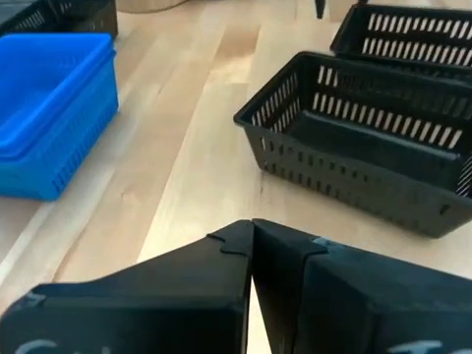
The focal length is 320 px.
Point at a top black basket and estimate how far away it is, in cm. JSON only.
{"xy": [52, 15], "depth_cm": 47.3}
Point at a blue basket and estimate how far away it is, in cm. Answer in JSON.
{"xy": [29, 172], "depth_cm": 21.9}
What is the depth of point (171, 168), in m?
0.275
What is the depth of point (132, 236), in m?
0.228
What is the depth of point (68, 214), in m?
0.246
